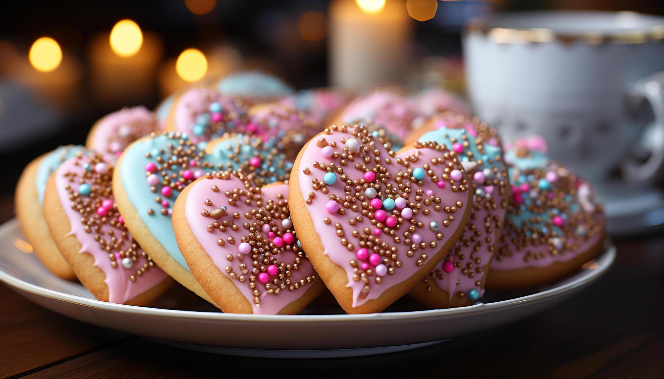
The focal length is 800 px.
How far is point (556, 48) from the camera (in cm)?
40.5
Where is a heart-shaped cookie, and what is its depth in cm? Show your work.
Location: (482, 214)
Edges: (457, 306), (481, 123)
Apparent size = sqrt((481 - 457)**2 + (306 - 123)**2) = 185 px
True size ~ 6.9 cm
Depth = focal length * true size / apparent size = 800 * 6.9 / 185 = 29.8 cm
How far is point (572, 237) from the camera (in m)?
0.325
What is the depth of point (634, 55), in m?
0.401
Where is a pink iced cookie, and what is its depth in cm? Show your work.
Location: (375, 213)
Edges: (291, 174), (451, 248)
Apparent size = sqrt((451 - 291)**2 + (248 - 174)**2) = 176 px
True size ~ 6.0 cm
Depth = focal length * true size / apparent size = 800 * 6.0 / 176 = 27.3 cm
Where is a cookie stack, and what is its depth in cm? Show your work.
Location: (307, 204)
Edges: (16, 200), (601, 208)
Apparent size = sqrt((601 - 16)**2 + (208 - 200)**2) = 585 px
True size ~ 21.6 cm
Depth = focal length * true size / apparent size = 800 * 21.6 / 585 = 29.5 cm
